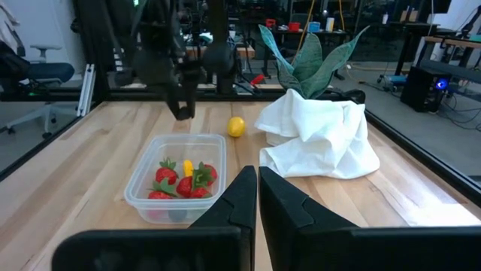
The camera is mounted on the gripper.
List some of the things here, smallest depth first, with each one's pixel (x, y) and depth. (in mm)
1. red strawberry: [154, 195]; 310 mm
2. red strawberry: [198, 193]; 323 mm
3. red strawberry: [184, 187]; 325 mm
4. red strawberry: [166, 170]; 354 mm
5. small yellow object: [188, 165]; 378 mm
6. white cloth: [309, 138]; 411 mm
7. clear plastic container: [207, 148]; 422 mm
8. green leafy plant: [309, 74]; 426 mm
9. small yellow object: [237, 126]; 511 mm

